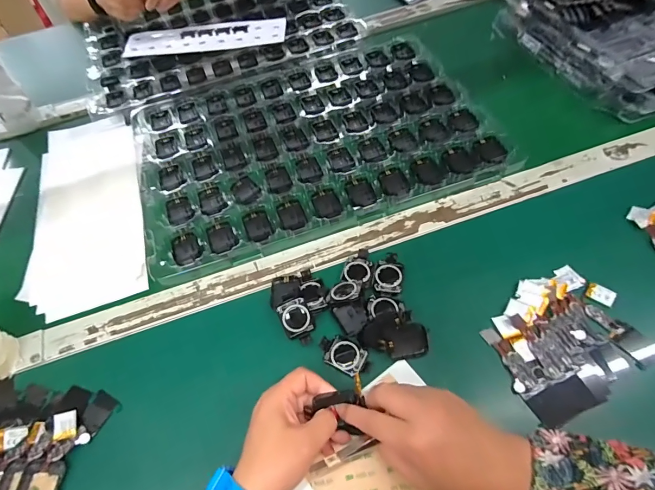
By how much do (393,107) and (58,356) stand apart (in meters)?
0.551

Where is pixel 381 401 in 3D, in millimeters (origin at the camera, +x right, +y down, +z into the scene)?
(43, 128, 314)

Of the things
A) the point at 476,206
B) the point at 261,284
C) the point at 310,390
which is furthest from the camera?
the point at 476,206

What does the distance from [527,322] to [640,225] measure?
0.191m

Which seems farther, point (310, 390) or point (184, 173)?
point (184, 173)

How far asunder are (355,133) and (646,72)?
39.4 centimetres

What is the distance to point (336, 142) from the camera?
553 millimetres

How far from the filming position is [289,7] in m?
0.759

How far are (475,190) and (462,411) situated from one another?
0.962 ft

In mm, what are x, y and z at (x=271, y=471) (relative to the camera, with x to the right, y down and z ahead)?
(-42, 167, 280)

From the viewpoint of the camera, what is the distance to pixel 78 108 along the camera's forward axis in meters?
0.643

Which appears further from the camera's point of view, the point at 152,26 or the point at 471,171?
the point at 152,26

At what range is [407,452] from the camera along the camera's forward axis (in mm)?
289

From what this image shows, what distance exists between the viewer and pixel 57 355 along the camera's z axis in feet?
1.331

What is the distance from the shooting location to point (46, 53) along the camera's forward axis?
55.87 inches

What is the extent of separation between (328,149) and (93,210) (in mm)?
342

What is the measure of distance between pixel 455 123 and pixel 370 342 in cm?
34.7

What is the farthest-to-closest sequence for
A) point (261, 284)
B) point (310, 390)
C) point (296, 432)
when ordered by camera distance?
point (261, 284)
point (310, 390)
point (296, 432)

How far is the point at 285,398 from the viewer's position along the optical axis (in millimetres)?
321

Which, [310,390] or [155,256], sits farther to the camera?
[155,256]

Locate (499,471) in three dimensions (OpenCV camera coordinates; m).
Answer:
(0.125, 0.166, 0.289)

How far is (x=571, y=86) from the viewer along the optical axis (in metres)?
0.623

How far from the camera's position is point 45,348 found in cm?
40.8
